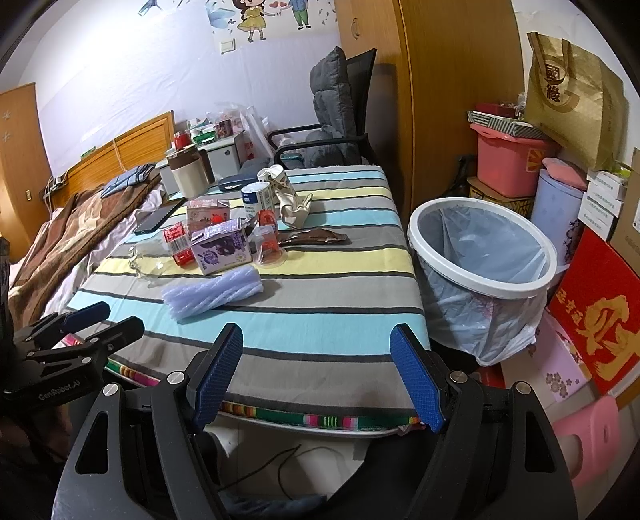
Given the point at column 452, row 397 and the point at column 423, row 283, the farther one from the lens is the point at column 423, row 283.
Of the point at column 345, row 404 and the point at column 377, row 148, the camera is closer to the point at column 345, row 404.
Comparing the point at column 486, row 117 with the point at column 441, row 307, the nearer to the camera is the point at column 441, row 307.
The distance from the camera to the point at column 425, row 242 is 286 millimeters.
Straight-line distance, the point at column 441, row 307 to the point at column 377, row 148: 834 millimeters.
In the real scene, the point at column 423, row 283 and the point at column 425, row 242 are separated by 56 millimeters, point to point.
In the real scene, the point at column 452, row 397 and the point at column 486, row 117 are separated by 804 millimeters, point to point.
